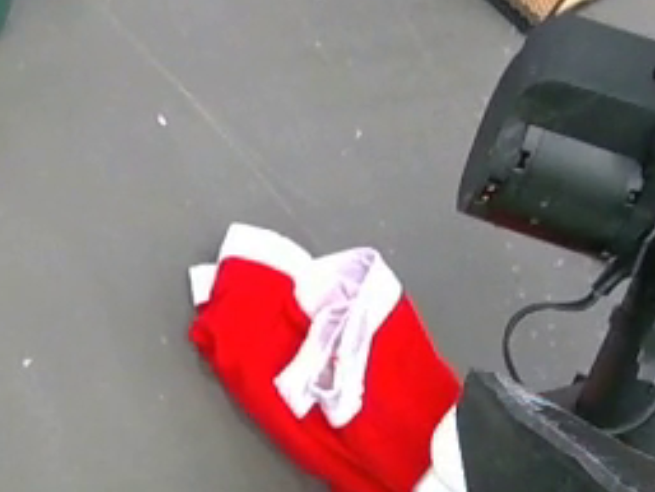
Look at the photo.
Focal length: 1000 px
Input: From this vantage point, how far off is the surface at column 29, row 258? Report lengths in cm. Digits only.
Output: 43.9
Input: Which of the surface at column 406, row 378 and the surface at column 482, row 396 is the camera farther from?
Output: surface at column 406, row 378
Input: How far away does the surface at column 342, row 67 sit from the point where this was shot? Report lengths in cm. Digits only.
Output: 59.0
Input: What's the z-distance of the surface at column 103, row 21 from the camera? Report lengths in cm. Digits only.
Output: 53.8
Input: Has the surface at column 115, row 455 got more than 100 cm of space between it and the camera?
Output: no
